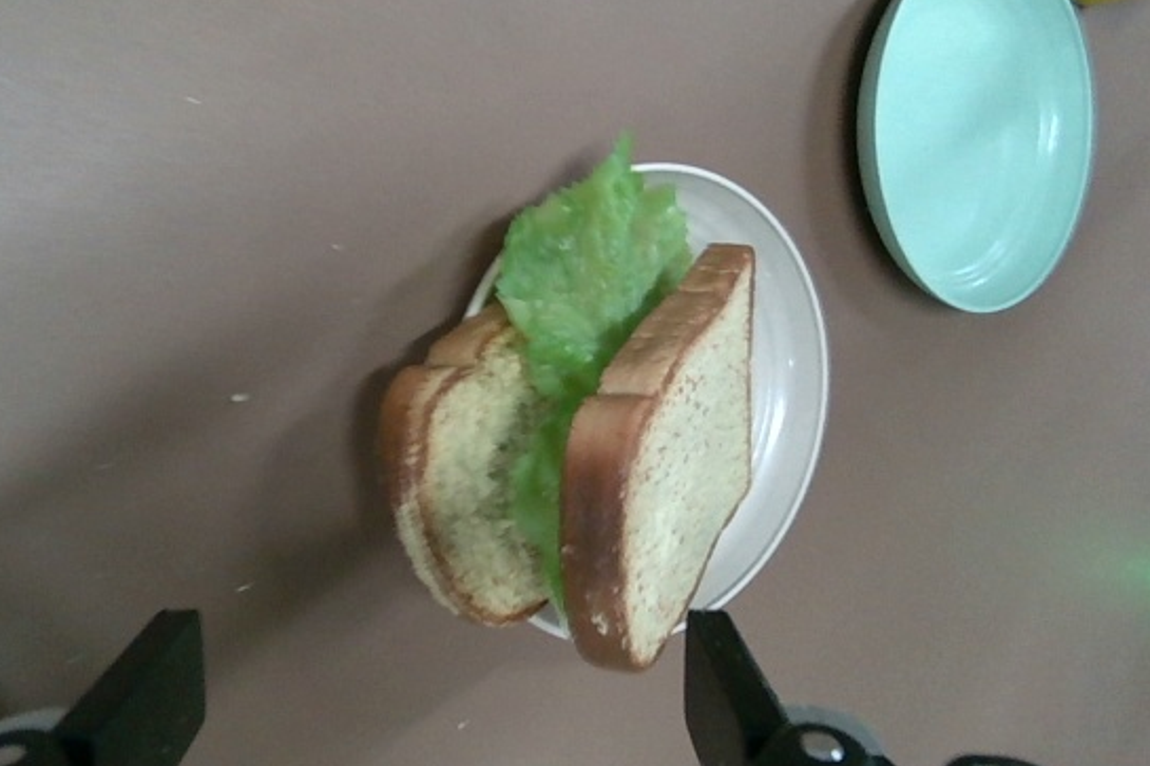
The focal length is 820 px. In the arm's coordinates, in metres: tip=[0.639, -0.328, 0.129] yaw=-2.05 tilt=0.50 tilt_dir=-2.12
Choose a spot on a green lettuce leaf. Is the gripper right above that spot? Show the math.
Green lettuce leaf: at (591, 256)
Spot straight below the gripper: (280, 459)
Offset right in the image ≈ 0.097 m
Offset up in the image ≈ 0.067 m
Image right, in the arm's axes = (cos(yaw), sin(yaw)) = (cos(-2.05), sin(-2.05)) = (-0.461, -0.887)
Image up, in the arm's axes = (-sin(yaw), cos(yaw)) = (0.887, -0.461)
Move = offset right × image right + offset up × image up = 0.097 × (-0.461, -0.887) + 0.067 × (0.887, -0.461) = (0.015, -0.117) m
Target = tip + move = (0.639, -0.328) + (0.015, -0.117) = (0.654, -0.445) m
Distance to move = √(0.015² + (-0.117)²) = 0.118 m
Lined up (within 0.02 m)? 0.118 ≥ 0.02, so no
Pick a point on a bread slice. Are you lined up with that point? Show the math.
Bread slice: at (657, 446)
Spot straight below the gripper: (280, 459)
Offset right in the image ≈ 0.083 m
Offset up in the image ≈ 0.015 m
Image right, in the arm's axes = (cos(yaw), sin(yaw)) = (cos(-2.05), sin(-2.05)) = (-0.461, -0.887)
Image up, in the arm's axes = (-sin(yaw), cos(yaw)) = (0.887, -0.461)
Move = offset right × image right + offset up × image up = 0.083 × (-0.461, -0.887) + 0.015 × (0.887, -0.461) = (-0.025, -0.081) m
Target = tip + move = (0.639, -0.328) + (-0.025, -0.081) = (0.614, -0.409) m
Distance to move = √((-0.025)² + (-0.081)²) = 0.085 m
Lined up (within 0.02 m)? 0.085 ≥ 0.02, so no
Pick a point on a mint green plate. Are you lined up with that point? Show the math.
Mint green plate: at (978, 106)
Spot straight below the gripper: (280, 459)
Offset right in the image ≈ 0.389 m
Offset up in the image ≈ 0.137 m
Image right, in the arm's axes = (cos(yaw), sin(yaw)) = (cos(-2.05), sin(-2.05)) = (-0.461, -0.887)
Image up, in the arm's axes = (-sin(yaw), cos(yaw)) = (0.887, -0.461)
Move = offset right × image right + offset up × image up = 0.389 × (-0.461, -0.887) + 0.137 × (0.887, -0.461) = (-0.058, -0.408) m
Target = tip + move = (0.639, -0.328) + (-0.058, -0.408) = (0.581, -0.736) m
Distance to move = √((-0.058)² + (-0.408)²) = 0.412 m
Lined up (within 0.02 m)? 0.412 ≥ 0.02, so no
